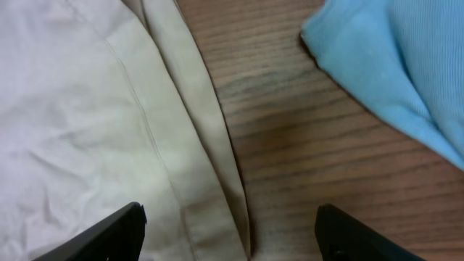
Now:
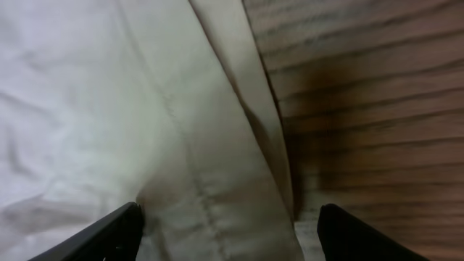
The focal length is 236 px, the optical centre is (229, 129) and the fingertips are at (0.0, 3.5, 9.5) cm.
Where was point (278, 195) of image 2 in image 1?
[242, 241]
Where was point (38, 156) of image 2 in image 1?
[67, 211]
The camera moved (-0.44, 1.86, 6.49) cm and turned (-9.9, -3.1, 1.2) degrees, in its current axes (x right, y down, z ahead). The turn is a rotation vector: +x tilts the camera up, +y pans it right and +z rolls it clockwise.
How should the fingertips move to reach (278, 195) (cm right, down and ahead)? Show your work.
In image 1: (242, 241)
Lens distortion: small
With the camera's turn undone = (242, 241) rotated by (9.9, 3.1, -1.2) degrees = (255, 194)
Parallax in x = 255 - 278 = -23 px
Pixels from centre = 255 - 229 = 26 px
Depth = (focal length * move right - pixels from centre * move ahead) / parallax = (236 * (-0.44) - 26 * 6.49) / (-23) = (-103.84 - 168.74) / (-23) = -272.58 / (-23) = 11.9 cm
Right of the camera = (x - centre x) * depth / focal length = (278 - 229) * 11.9 / 236 = 2.5 cm
Down from the camera = (y - centre y) * depth / focal length = (195 - 129) * 11.9 / 236 = 3.3 cm
Offset = (right, down, depth) - fingertips = (2.5, 3.3, 11.9) - (0.0, 3.5, 9.5) = (2.5, -0.2, 2.4) cm
Between the fingers? no
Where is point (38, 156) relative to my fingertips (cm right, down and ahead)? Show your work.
In image 1: (67, 211)
Lens distortion: small
With the camera's turn undone = (67, 211) rotated by (9.9, 3.1, -1.2) degrees = (93, 168)
Parallax in x = 93 - 38 = 55 px
Pixels from centre = 93 - 229 = -136 px
Depth = (focal length * move right - pixels from centre * move ahead) / parallax = (236 * (-0.44) - (-136) * 6.49) / 55 = (-103.84 - (-882.64)) / 55 = 778.8 / 55 = 14.2 cm
Right of the camera: about -11.7 cm
Down from the camera: about 1.7 cm
Offset = (right, down, depth) - fingertips = (-11.7, 1.7, 14.2) - (0.0, 3.5, 9.5) = (-11.7, -1.8, 4.7) cm
Between the fingers? no
